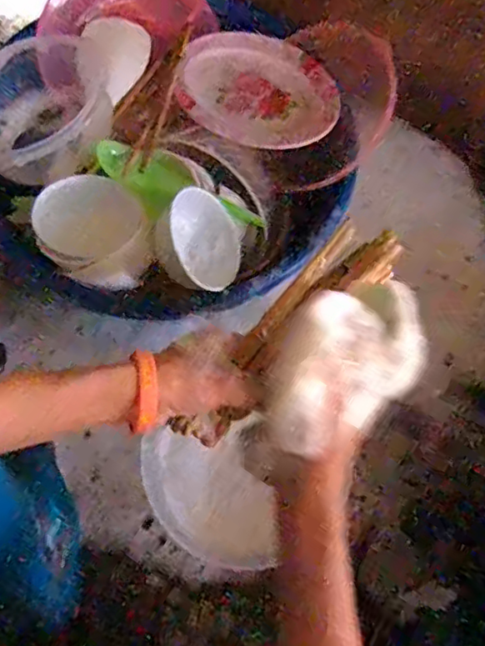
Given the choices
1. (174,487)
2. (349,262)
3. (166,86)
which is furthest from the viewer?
(166,86)

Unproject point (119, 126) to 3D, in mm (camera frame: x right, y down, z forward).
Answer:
(-143, -230, 679)

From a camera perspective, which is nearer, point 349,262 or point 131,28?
point 349,262

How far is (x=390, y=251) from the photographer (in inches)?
20.53

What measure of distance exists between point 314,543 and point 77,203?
1.317ft

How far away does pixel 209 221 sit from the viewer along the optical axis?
642mm

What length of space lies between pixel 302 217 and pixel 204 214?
11.2 cm

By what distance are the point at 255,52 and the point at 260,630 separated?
62.5cm

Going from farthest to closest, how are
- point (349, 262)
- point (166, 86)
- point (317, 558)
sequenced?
point (166, 86)
point (349, 262)
point (317, 558)

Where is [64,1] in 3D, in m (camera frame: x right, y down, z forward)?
(-0.211, -0.383, 0.683)

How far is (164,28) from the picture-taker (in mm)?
729

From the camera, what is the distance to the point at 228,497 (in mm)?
644

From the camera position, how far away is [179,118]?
69.0 cm

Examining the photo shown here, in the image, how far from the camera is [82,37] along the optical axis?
0.69m

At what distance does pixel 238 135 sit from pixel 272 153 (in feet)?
0.15

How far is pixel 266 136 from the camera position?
2.262ft

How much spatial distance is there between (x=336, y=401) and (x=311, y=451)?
1.55 inches

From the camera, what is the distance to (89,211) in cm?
61.4

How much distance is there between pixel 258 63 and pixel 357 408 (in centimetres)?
47.2

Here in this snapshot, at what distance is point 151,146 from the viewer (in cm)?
66.9

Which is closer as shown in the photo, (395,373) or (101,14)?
(395,373)

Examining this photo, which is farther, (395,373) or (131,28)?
(131,28)

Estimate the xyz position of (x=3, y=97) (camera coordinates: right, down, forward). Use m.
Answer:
(-0.276, -0.261, 0.668)
